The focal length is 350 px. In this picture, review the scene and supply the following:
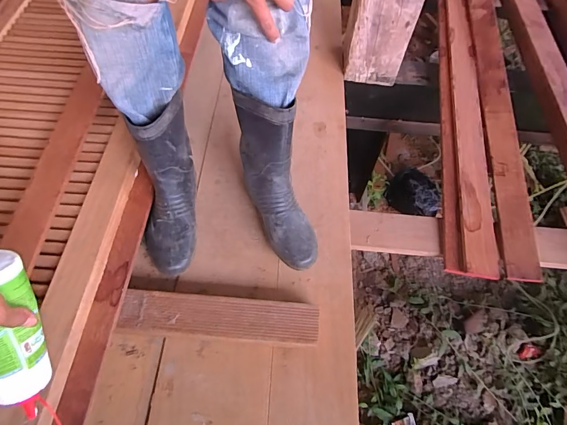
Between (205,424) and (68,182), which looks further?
(68,182)

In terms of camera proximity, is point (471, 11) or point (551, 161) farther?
point (551, 161)

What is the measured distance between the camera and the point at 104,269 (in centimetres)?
63.1

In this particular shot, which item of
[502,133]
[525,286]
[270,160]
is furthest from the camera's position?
[525,286]

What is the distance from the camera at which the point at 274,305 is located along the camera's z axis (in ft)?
2.05

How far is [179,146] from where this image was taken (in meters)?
0.64

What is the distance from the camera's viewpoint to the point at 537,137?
1.15 metres

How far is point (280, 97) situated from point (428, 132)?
0.79 meters

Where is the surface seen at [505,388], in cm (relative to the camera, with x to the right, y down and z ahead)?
(96.0, 76.2, 153.2)

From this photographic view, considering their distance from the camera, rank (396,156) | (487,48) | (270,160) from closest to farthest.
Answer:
(270,160)
(487,48)
(396,156)

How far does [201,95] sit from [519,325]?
1763 millimetres

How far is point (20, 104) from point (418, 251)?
0.95 m

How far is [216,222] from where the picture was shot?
739 mm

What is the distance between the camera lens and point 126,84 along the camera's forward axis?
1.669 ft

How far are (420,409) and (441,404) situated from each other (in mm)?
96

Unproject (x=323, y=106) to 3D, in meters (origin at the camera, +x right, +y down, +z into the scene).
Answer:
(0.105, -0.278, 0.929)

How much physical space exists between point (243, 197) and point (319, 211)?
0.566 ft

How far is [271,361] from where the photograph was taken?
0.62 metres

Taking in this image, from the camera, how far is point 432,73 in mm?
1005

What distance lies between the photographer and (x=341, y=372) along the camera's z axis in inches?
24.34

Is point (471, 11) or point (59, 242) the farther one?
point (471, 11)

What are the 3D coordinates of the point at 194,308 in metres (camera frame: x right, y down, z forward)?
(-0.154, 0.166, 0.613)

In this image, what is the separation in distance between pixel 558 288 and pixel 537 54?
1.28m
